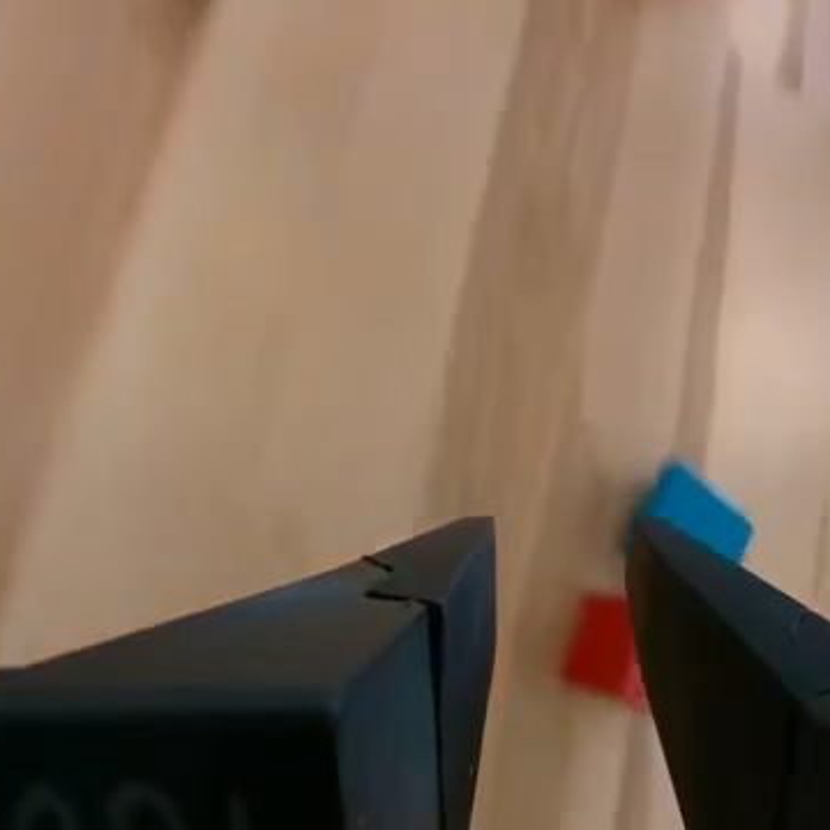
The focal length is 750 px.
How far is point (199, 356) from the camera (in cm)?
18.3
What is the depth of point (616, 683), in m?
0.216
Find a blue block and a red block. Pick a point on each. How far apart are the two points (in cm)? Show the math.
Blue block: at (683, 503), depth ≈ 23.8 cm
Red block: at (602, 667), depth ≈ 22.0 cm
Gap in the image plane ≈ 5.4 cm
Depth gap = 23.8 − 22.0 = 1.8 cm
Distance = √(gap in the image plane² + depth gap²) = √(5.4² + 1.8²) = 5.7 cm
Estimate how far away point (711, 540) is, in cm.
24.0
